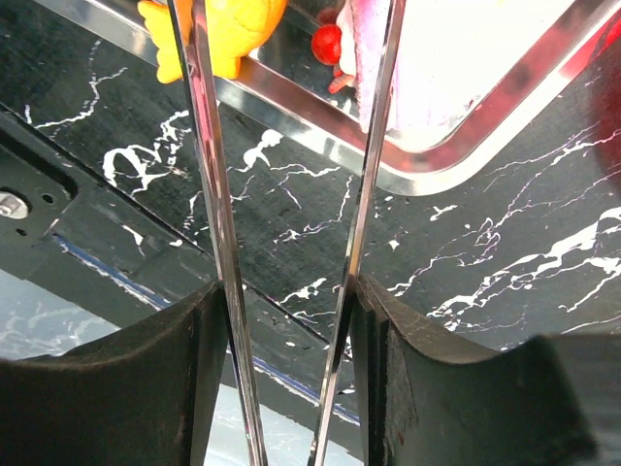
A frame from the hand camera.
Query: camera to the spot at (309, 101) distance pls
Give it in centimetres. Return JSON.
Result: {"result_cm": 17.2}
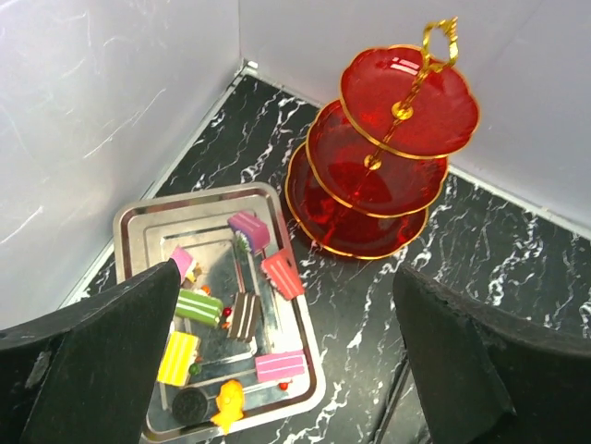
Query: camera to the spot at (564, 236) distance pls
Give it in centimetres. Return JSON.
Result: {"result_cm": 63.8}
